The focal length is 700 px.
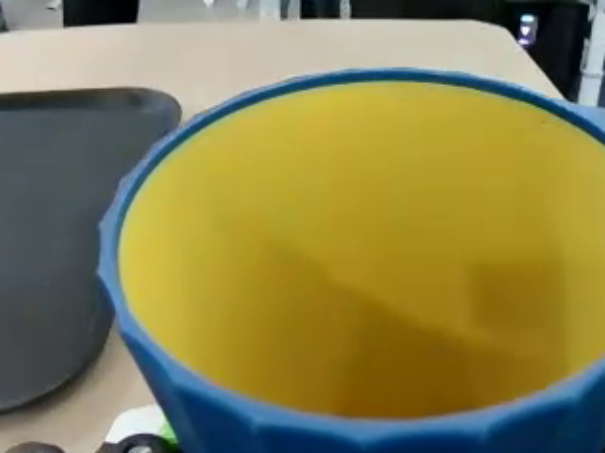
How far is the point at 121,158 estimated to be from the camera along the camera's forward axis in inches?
18.59

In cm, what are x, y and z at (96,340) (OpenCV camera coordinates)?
(-9.5, 5.3, 31.0)

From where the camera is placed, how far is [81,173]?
17.88 inches

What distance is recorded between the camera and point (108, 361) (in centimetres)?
31.6

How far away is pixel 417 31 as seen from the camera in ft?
2.337

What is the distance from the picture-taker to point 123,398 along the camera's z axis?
296mm

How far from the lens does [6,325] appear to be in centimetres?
32.9

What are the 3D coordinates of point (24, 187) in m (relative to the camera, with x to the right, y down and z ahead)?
(-0.187, -0.023, 0.441)

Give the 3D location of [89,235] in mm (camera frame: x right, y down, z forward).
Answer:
(-125, 7, 395)

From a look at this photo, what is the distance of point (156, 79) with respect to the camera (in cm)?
60.4

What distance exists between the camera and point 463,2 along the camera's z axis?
1652 mm

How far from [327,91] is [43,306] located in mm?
269

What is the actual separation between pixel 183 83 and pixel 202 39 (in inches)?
4.74

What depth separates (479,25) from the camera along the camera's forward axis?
28.75 inches
